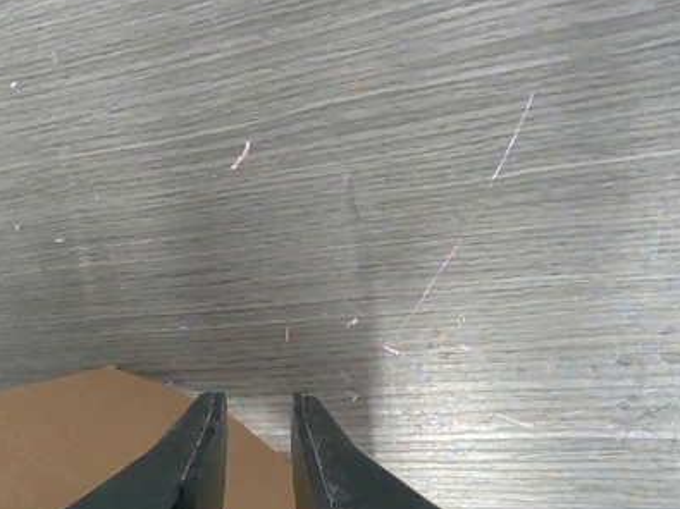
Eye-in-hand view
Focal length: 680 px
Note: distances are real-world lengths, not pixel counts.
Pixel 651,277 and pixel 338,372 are 11 centimetres apart.
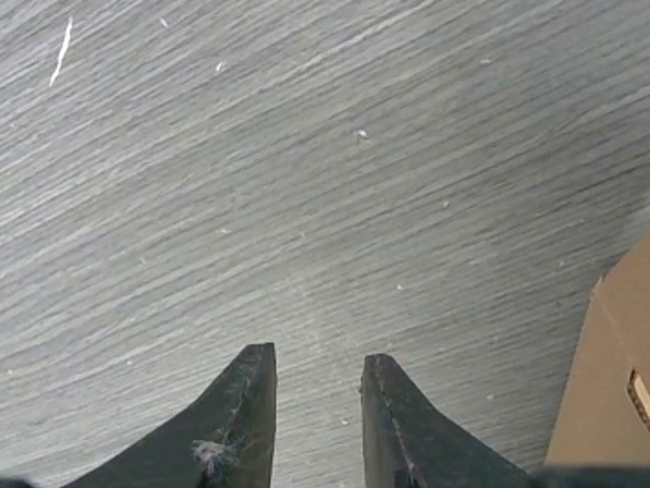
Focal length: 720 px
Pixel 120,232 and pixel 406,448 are 20 centimetres apart.
